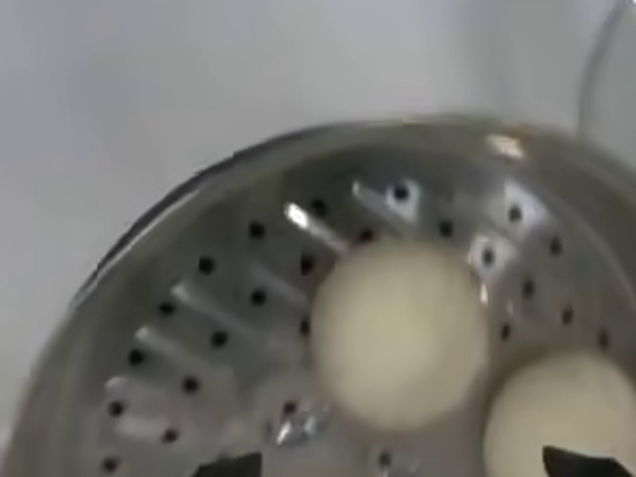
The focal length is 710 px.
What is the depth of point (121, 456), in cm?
28.8
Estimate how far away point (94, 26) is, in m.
0.395
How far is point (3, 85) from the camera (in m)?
0.386
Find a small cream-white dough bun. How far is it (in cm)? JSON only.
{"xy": [399, 312], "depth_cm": 27.2}
